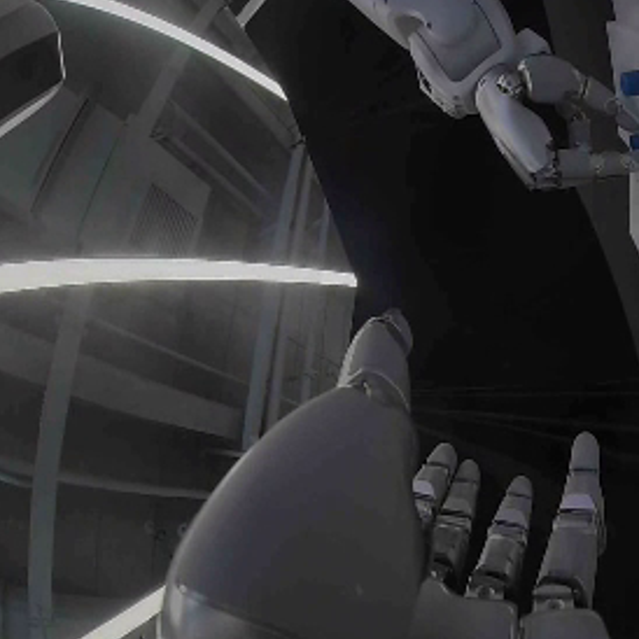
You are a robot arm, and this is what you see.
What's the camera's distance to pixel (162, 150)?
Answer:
The distance from the camera to pixel (162, 150) is 233 centimeters.
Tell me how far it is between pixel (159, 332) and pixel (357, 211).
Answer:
Pixel (357, 211) lies at a distance from pixel (159, 332) of about 157 centimeters.
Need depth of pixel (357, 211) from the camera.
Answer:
The range from the camera to pixel (357, 211) is 167 centimeters.
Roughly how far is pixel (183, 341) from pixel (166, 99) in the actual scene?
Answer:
The straight-line distance between pixel (183, 341) and pixel (166, 99) is 166 centimeters.
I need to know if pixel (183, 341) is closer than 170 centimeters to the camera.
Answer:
No.
